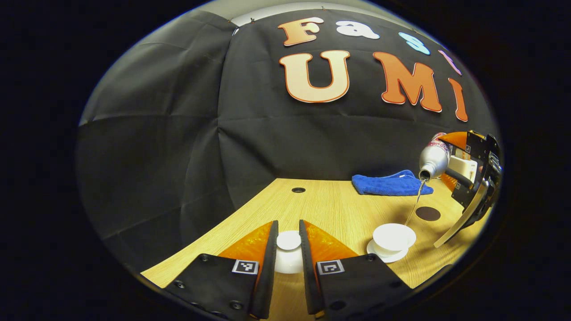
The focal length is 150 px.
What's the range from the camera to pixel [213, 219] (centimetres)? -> 56.4 centimetres
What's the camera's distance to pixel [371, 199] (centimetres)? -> 44.9 centimetres
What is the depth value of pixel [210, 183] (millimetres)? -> 578 millimetres
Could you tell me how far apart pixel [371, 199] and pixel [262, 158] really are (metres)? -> 0.531 metres
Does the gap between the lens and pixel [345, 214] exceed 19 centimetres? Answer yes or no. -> yes
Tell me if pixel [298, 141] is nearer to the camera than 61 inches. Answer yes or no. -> yes
